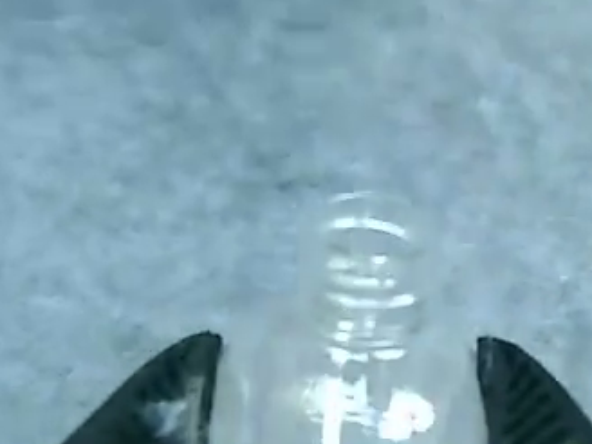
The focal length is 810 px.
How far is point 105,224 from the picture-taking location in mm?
191

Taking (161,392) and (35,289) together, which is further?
(35,289)

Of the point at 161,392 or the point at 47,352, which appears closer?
the point at 161,392

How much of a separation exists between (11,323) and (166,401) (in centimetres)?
10.8

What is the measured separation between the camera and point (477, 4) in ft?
0.563

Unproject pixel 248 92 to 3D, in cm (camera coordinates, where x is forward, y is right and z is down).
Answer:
(18.0, -1.0, -2.8)

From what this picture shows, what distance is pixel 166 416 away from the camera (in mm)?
103

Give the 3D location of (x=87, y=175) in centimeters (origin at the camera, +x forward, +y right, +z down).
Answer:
(18.8, -4.6, -1.0)

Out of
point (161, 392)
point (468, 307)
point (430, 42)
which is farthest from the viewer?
point (468, 307)

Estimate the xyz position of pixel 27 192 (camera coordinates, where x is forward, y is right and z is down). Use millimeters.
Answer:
(189, -60, -7)

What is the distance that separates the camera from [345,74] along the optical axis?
0.583 feet

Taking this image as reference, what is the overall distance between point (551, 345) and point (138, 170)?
108 mm

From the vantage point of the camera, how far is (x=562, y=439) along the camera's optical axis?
0.316 ft

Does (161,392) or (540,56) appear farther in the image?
(540,56)

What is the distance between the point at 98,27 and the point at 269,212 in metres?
0.054

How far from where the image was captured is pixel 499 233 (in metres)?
0.189

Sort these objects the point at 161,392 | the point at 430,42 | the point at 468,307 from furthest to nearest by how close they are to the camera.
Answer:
the point at 468,307 → the point at 430,42 → the point at 161,392

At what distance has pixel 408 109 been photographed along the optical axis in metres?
0.180

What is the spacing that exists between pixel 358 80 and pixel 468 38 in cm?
2.6

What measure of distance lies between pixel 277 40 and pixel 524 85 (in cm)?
5.6

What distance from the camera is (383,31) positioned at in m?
0.174

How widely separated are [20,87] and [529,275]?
0.404ft

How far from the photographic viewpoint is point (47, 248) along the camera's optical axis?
194 millimetres
